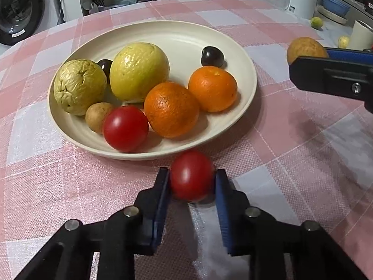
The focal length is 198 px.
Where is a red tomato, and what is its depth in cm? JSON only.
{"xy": [125, 129], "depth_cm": 12.1}
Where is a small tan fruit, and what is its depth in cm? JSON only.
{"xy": [98, 118], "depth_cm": 13.1}
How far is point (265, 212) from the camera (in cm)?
7.7
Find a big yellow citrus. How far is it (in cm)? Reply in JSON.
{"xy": [139, 71], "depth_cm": 13.7}
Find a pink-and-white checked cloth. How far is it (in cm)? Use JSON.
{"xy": [309, 178], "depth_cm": 13.1}
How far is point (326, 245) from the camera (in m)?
0.051
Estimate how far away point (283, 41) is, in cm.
27.5
